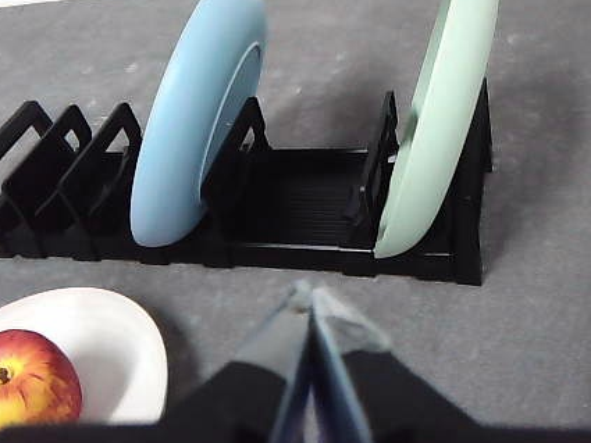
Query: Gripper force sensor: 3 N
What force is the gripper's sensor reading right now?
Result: 3 N
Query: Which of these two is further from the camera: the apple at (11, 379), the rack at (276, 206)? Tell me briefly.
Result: The rack lies farther out.
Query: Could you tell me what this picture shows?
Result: A robot's gripper is over a grey surface, facing a black rack that holds a blue dish and a pale green dish, with an apple on a white plate at the lower left.
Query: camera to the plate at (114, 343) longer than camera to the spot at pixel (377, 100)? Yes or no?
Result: no
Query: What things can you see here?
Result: A black rack, blue and green dishes, a white plate, an apple and gripper fingers
